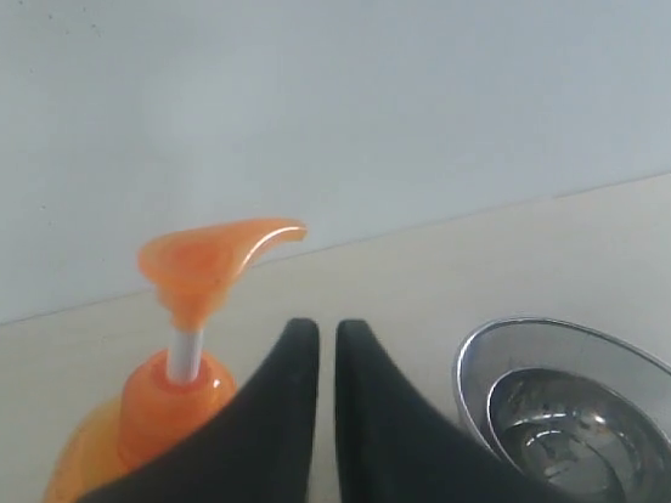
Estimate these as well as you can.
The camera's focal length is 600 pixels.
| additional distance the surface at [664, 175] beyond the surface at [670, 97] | 0.167 meters. |
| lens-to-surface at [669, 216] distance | 0.970 meters. |
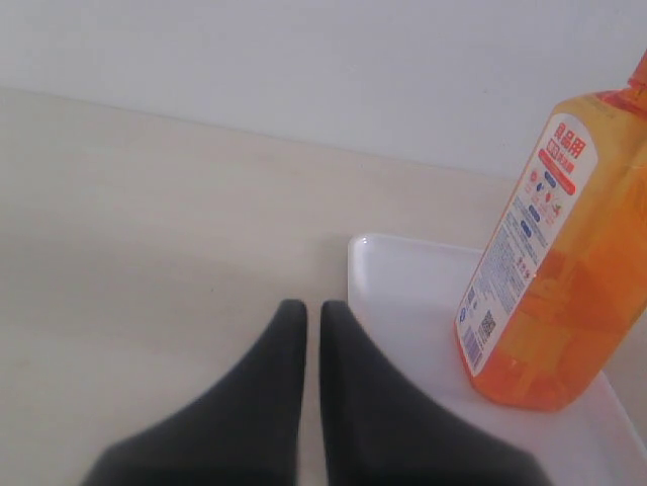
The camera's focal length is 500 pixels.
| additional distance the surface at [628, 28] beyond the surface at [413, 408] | 0.504 meters. |
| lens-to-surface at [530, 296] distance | 0.306 meters. |
